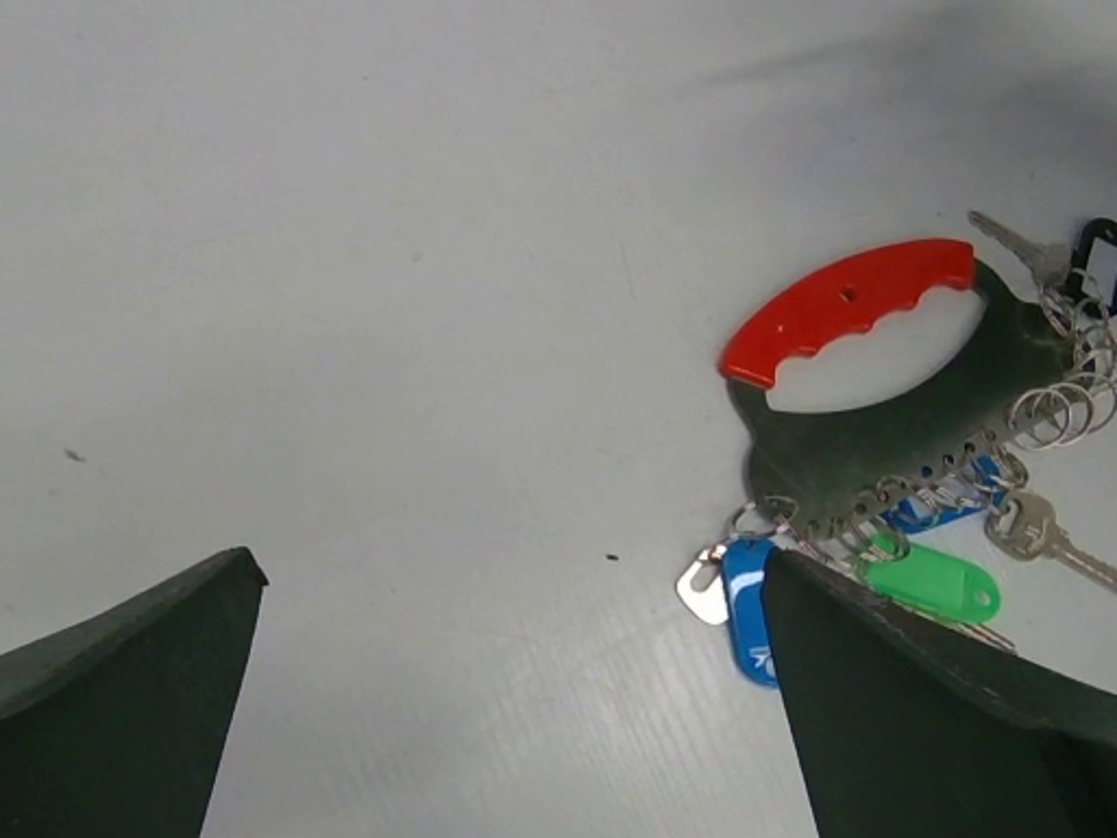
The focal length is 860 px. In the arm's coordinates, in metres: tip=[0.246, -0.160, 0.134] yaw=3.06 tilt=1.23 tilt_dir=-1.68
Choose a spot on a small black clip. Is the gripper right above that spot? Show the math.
Small black clip: at (1107, 262)
Where the gripper would land: (484, 656)
Offset right in the picture ≈ 0.245 m
Offset up in the picture ≈ 0.155 m
Picture right, in the arm's axes = (cos(yaw), sin(yaw)) = (cos(3.06), sin(3.06)) = (-0.997, 0.082)
Picture up, in the arm's axes = (-sin(yaw), cos(yaw)) = (-0.082, -0.997)
Move = offset right × picture right + offset up × picture up = 0.245 × (-0.997, 0.082) + 0.155 × (-0.082, -0.997) = (-0.257, -0.134) m
New position = tip + move = (0.246, -0.160) + (-0.257, -0.134) = (-0.011, -0.294) m
Distance to move = √((-0.257)² + (-0.134)²) = 0.290 m
Lined up (within 0.02 m)? 0.290 ≥ 0.02, so no
